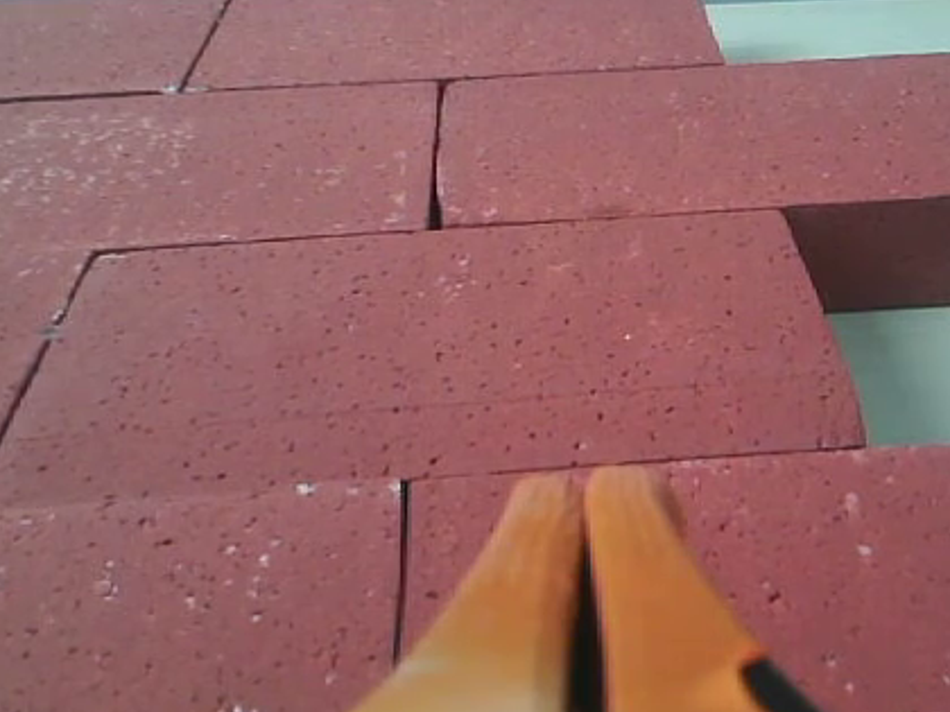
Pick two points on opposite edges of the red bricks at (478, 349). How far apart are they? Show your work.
Real size ≈ 23.6 cm
Endpoints: (35, 381), (829, 325)
Size in pixels = √((829 − 35)² + (381 − 325)²) = 796 px
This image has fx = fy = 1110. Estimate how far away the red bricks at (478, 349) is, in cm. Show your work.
Distance from the camera = focal length × real size / size in pixels = 1110 × 23.6 / 796 = 32.9 cm
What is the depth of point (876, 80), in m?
0.474
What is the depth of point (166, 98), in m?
0.480
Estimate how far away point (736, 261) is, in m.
0.369
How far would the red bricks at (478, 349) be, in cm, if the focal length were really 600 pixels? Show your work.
Distance from the camera = focal length × real size / size in pixels = 600 × 23.6 / 796 = 17.8 cm
